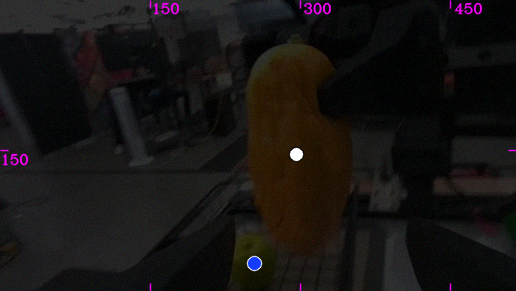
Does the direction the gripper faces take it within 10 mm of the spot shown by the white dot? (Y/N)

N

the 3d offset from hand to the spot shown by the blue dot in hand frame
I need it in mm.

Left: 64 mm / down: 196 mm / forward: 250 mm

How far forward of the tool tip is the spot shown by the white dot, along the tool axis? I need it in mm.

31 mm

